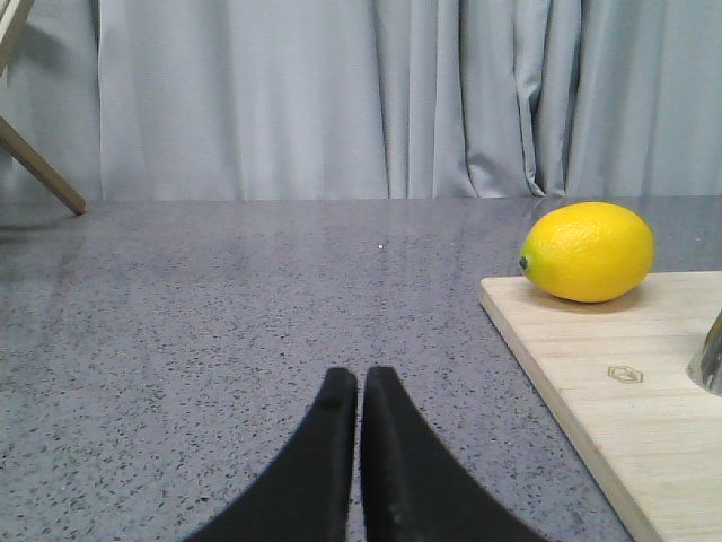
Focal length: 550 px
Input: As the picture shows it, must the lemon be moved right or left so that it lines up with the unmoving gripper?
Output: Left
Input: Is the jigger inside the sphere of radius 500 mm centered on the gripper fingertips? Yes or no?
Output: Yes
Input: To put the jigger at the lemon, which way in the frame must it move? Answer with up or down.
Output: Up
